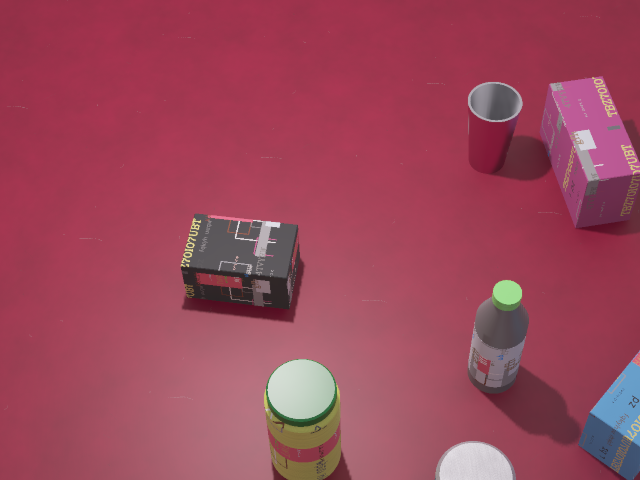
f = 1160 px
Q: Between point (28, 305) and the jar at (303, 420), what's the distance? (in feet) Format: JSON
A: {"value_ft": 1.4}
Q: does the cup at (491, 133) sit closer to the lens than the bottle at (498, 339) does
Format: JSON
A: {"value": false}
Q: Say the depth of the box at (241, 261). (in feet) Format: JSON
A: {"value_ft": 4.5}
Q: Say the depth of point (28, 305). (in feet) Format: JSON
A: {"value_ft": 4.6}
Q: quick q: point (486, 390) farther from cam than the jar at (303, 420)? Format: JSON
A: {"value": true}
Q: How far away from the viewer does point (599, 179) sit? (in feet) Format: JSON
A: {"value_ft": 4.5}
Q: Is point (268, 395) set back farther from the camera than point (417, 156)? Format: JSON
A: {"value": false}
